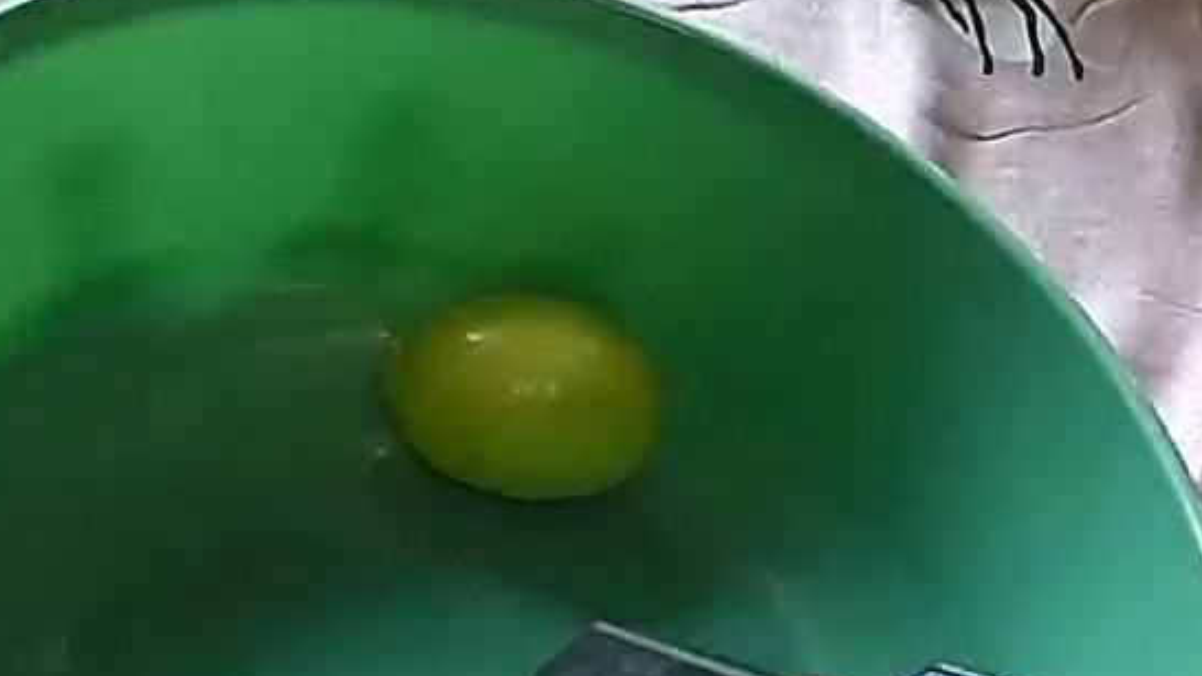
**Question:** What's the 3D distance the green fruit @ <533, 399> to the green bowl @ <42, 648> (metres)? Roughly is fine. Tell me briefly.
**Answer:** They're about 0.09 meters apart.

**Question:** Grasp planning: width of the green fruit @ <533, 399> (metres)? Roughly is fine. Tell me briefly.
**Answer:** It's about 0.05 meters across.

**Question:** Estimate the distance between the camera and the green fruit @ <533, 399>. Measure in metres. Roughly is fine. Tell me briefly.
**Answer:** The green fruit @ <533, 399> sits about 0.22 meters away.

